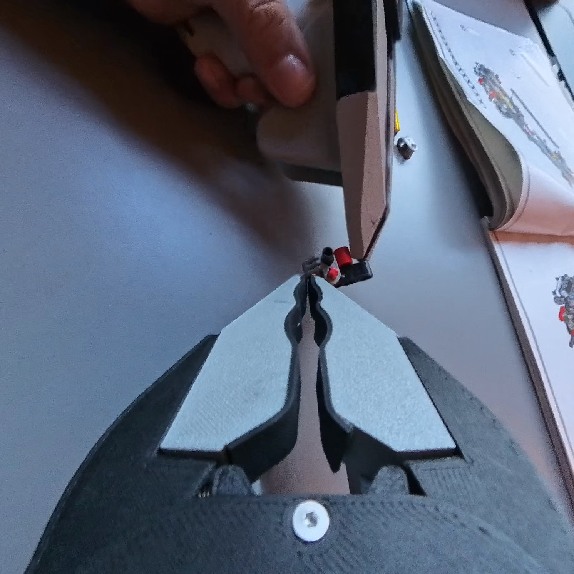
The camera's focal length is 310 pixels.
What distance separates the thin dark pin @ 310,263 from the glossy open manual @ 539,178? Measure in mm. No need to be exact. Answer in JSON.
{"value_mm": 193}

Length of the straight line joining the surface at 167,88 and the surface at 214,207? Measure in mm. No need to be exact. Answer in JSON.
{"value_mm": 80}

Range to the surface at 214,207? Measure in mm. No need to be exact. Answer in JSON.
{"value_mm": 175}

